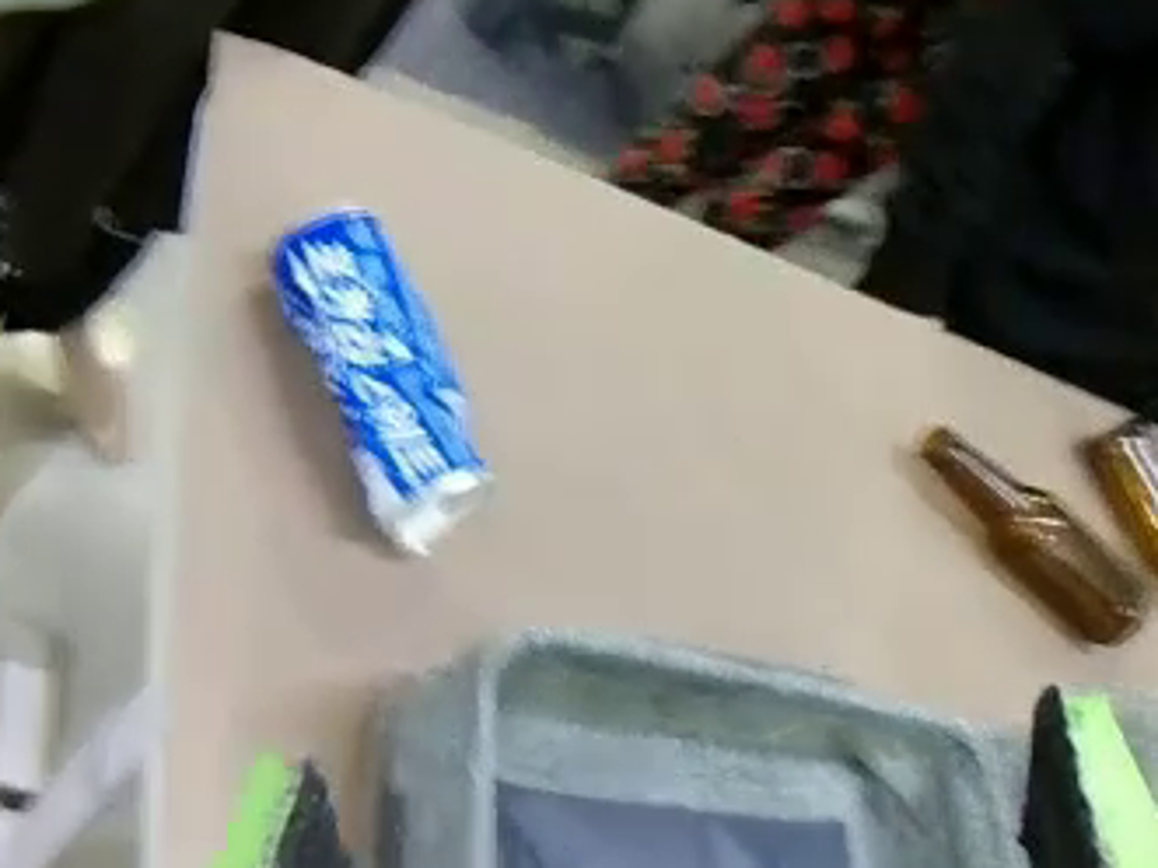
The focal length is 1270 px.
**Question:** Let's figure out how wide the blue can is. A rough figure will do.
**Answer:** 5 centimeters

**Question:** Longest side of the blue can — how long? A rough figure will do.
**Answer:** 14 centimeters

